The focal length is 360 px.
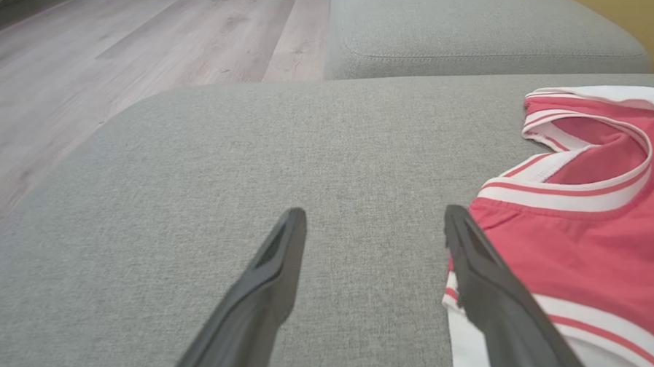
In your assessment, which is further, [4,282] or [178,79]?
[178,79]

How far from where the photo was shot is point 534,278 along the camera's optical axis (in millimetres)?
158

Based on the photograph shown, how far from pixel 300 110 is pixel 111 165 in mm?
159

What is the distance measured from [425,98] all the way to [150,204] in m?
0.248

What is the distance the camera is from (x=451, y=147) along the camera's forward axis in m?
0.262

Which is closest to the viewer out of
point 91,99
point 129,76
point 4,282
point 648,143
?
point 648,143

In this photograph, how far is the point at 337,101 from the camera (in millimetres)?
349

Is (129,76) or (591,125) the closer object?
(591,125)

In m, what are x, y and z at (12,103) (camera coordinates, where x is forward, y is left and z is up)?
(1.277, 1.041, 0.268)

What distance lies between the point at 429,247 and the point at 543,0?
0.732m

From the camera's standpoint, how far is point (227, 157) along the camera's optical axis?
28.5 centimetres

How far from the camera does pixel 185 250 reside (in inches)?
8.50

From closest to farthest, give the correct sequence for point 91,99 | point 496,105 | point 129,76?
1. point 496,105
2. point 91,99
3. point 129,76

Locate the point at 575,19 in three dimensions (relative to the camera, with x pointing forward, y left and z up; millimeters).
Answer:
(577, -440, 295)

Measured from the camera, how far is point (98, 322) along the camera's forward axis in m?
0.188

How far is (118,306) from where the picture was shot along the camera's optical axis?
193 mm

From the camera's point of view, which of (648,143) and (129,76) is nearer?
(648,143)

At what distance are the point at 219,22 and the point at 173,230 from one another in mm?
1883

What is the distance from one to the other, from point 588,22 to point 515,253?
634mm

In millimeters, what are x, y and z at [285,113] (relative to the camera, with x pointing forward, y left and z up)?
(336, 37, 64)

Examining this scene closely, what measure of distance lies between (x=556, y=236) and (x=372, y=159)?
5.18 inches

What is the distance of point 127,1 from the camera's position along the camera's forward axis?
229.0 centimetres

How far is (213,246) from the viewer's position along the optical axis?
21.4 cm
